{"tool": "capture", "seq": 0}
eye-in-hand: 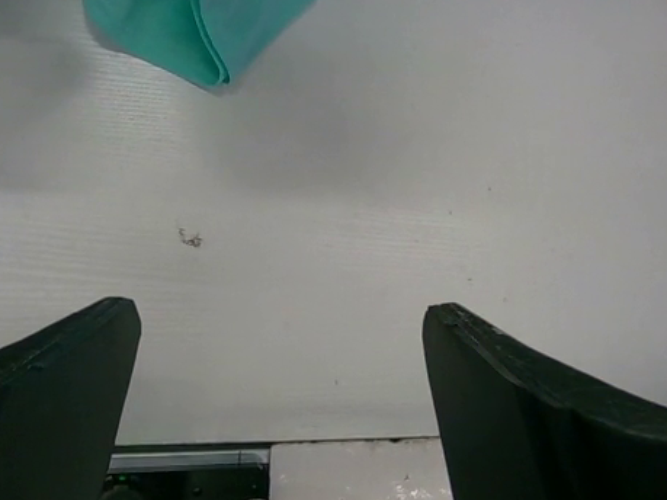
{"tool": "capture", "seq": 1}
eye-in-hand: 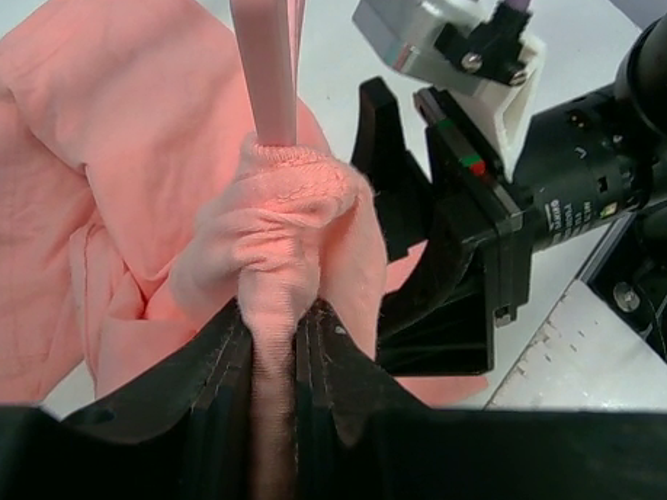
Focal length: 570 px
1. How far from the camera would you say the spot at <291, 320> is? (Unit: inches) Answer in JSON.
{"result_in": 4}
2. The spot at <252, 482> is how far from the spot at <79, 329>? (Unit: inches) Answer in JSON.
{"result_in": 14}
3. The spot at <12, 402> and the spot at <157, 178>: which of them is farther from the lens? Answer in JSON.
{"result": "spot at <157, 178>"}
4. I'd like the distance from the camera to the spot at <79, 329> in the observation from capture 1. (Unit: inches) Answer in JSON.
{"result_in": 16}
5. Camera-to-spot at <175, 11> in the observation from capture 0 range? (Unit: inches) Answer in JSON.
{"result_in": 14}
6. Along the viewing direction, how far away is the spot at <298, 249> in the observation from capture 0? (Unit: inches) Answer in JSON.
{"result_in": 16}
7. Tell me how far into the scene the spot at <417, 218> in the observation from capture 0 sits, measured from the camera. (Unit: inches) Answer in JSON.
{"result_in": 17}
